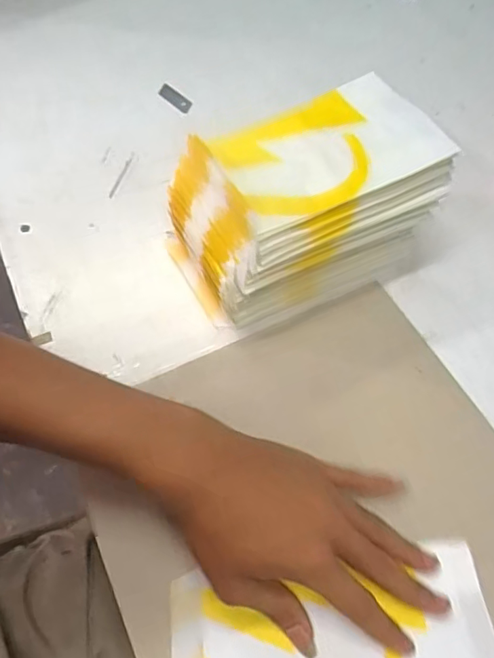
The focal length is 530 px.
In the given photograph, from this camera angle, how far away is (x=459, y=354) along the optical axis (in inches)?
16.48

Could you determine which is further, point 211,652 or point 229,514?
point 211,652

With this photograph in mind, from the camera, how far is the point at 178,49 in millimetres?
600

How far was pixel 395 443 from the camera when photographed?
37.4cm

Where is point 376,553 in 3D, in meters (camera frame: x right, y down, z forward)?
(0.077, 0.134, 0.314)

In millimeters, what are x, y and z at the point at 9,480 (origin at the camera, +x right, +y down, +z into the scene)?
(-511, 326, 1136)

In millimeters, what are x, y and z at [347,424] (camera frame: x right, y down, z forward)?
(73, 69, 384)

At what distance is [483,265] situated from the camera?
45.8 cm

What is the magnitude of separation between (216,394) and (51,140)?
340 mm

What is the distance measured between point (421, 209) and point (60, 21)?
1.708 ft

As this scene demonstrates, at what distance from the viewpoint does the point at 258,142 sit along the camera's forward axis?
1.310 feet

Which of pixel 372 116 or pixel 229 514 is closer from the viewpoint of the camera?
pixel 229 514

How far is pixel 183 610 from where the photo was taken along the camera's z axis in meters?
0.323

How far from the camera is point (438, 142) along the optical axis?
14.81 inches

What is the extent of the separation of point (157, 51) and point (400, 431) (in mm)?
497

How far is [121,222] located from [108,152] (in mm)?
94

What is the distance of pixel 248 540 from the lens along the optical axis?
0.281 m

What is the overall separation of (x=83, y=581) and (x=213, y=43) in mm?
558

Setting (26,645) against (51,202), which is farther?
(51,202)

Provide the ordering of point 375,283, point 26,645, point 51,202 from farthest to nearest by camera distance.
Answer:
point 51,202 > point 375,283 > point 26,645

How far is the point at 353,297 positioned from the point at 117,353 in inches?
7.91

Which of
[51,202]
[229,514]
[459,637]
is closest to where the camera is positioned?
[229,514]

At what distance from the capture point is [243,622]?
1.048 ft
